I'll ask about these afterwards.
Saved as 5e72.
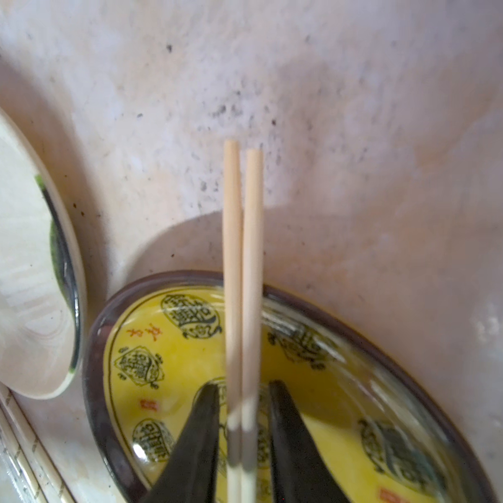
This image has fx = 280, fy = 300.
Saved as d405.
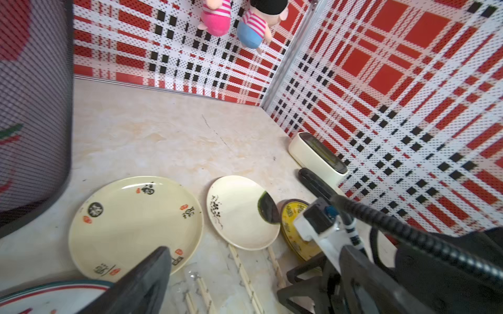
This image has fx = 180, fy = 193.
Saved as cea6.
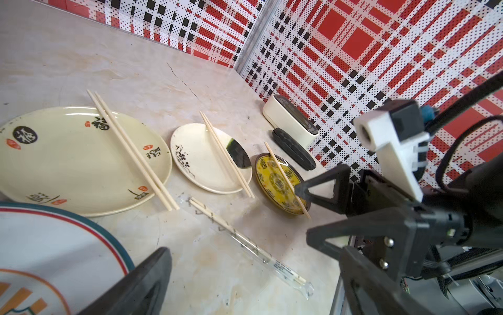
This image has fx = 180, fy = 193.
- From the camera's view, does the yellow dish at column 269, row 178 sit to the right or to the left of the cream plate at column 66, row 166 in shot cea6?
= right
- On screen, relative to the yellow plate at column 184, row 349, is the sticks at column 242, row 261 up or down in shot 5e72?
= up
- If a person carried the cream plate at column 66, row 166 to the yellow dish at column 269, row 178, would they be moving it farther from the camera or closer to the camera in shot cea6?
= farther
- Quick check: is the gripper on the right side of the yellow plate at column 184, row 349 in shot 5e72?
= yep
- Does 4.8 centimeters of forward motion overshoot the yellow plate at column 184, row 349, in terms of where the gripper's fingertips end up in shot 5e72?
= yep
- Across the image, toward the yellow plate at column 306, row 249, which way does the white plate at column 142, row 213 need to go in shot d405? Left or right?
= right
